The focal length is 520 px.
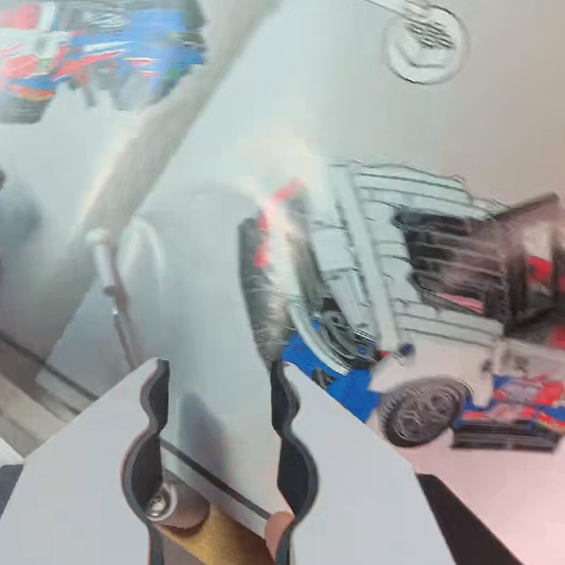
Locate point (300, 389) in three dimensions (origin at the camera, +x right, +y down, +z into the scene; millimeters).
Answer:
(4, 26, 117)

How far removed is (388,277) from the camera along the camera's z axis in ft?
0.554

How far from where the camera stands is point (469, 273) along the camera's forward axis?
175 millimetres

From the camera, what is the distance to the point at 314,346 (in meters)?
0.162

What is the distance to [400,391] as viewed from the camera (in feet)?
0.536

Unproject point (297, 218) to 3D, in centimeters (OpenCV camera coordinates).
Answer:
(0.4, -1.6, 17.6)

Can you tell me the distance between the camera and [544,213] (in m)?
0.188

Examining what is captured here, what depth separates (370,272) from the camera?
0.169 meters

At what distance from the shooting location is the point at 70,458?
0.087 m

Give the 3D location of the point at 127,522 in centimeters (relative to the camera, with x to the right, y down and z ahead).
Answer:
(-2.4, 3.8, 7.3)

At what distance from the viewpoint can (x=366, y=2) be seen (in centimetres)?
19.4

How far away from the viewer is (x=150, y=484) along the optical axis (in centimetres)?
9.7
